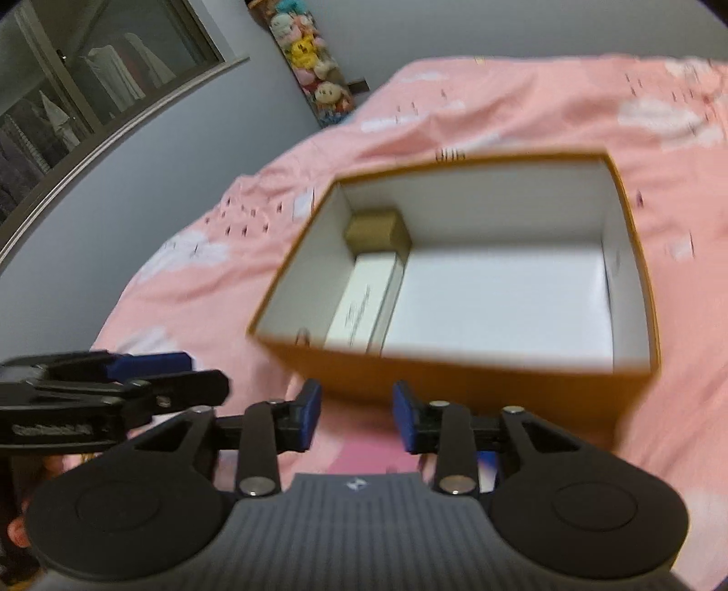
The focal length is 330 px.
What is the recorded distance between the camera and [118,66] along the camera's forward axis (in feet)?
3.229

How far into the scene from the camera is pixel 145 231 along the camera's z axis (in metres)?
1.194

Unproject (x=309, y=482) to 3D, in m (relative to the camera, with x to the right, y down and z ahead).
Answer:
(-0.009, 0.033, 0.058)

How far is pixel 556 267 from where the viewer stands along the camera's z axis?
31.0cm

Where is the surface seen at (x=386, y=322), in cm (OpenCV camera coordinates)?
(2.9, 1.7, 35.0)

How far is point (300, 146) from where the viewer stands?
641 millimetres

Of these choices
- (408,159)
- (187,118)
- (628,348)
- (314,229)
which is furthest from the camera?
(187,118)

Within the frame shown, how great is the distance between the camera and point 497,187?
0.314 m

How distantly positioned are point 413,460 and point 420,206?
27.0cm

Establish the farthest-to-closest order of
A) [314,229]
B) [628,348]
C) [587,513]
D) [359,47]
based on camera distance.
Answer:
[359,47], [314,229], [628,348], [587,513]

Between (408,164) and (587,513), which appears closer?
(587,513)

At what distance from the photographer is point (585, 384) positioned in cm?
16.0

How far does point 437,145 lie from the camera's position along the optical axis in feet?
1.689

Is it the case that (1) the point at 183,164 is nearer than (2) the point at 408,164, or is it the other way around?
(2) the point at 408,164

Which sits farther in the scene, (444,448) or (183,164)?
(183,164)

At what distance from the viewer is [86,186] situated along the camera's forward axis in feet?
3.084

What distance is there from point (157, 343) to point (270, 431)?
313mm

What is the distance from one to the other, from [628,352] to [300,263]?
290mm

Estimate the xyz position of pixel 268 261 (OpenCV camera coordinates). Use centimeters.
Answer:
(-11.8, -5.9, 43.4)

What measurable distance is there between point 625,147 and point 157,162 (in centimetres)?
155.1

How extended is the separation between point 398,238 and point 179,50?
71.11 inches

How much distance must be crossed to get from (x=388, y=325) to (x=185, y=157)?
1411mm

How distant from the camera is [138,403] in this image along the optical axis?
111 mm
